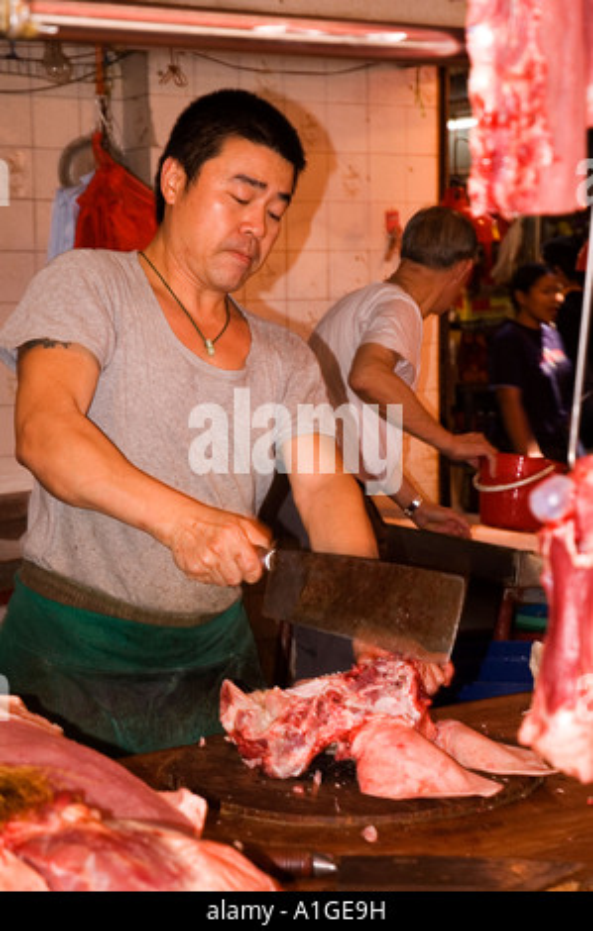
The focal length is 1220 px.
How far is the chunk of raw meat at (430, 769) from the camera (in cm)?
247.5
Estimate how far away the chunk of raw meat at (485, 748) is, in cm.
264.8
